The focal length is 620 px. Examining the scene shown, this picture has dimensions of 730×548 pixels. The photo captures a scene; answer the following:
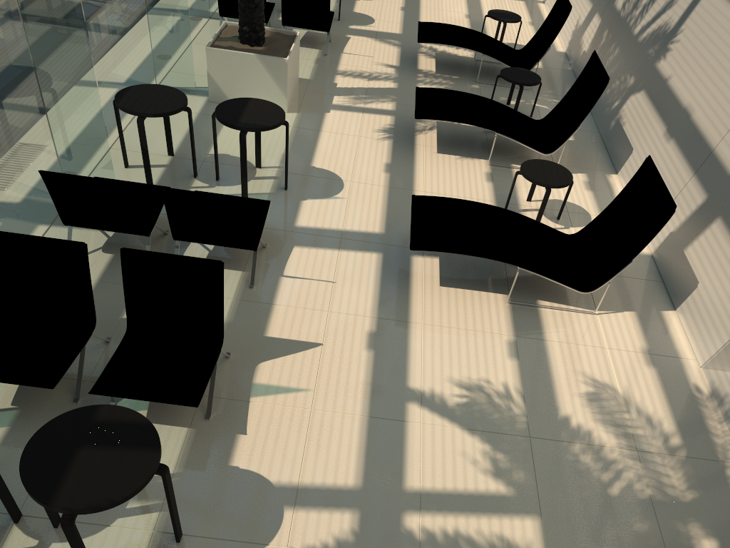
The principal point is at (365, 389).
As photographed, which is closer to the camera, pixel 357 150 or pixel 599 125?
pixel 357 150

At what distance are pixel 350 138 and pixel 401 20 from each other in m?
4.83

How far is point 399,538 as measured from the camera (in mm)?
3945

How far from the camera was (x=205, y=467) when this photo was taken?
13.6 ft

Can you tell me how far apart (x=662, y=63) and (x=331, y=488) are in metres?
6.81

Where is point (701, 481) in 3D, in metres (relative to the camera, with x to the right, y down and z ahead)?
(2.45, 0.67, 4.54)

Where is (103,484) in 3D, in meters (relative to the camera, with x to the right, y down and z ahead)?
(-1.30, 0.47, 3.10)

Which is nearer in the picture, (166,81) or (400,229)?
(400,229)

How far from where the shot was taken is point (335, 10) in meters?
10.9

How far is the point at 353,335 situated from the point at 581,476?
2098 millimetres

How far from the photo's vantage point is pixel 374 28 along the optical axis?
10509mm

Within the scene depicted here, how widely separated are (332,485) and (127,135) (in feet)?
17.1

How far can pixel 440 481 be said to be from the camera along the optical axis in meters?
4.28

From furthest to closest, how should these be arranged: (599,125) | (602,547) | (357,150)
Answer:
(599,125)
(357,150)
(602,547)

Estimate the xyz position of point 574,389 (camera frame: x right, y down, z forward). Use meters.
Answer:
(1.70, 0.00, 5.05)

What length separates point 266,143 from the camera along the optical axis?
7.31 m

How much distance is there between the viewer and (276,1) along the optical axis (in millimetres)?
10886

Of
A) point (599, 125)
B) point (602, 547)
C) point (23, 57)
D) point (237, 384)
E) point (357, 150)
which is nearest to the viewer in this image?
point (602, 547)

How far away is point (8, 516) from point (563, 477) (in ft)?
11.9

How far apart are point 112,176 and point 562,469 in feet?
15.7

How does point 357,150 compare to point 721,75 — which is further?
point 357,150

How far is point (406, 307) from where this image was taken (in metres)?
5.53

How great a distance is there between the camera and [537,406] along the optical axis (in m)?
4.87
